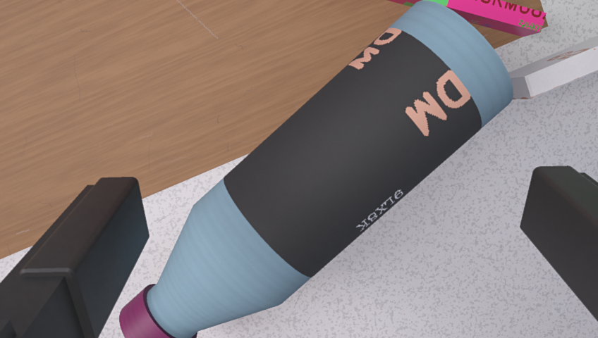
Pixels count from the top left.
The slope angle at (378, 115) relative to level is 18°.
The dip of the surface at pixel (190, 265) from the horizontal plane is 40°.
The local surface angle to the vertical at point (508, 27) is 1°.
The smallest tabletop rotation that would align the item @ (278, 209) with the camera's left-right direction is 42°.
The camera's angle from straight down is 9°.
